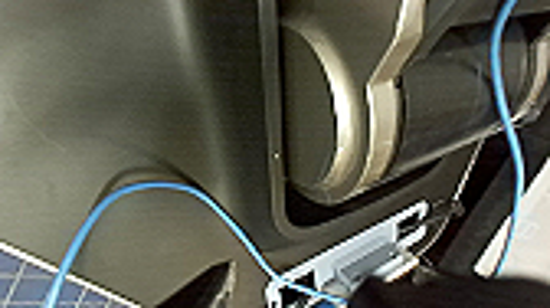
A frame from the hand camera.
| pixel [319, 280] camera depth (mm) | 291 |
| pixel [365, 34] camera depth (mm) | 127 |
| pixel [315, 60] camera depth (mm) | 144 |
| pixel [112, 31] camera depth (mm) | 160 |
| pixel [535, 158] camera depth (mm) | 888 |
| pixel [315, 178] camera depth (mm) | 174 |
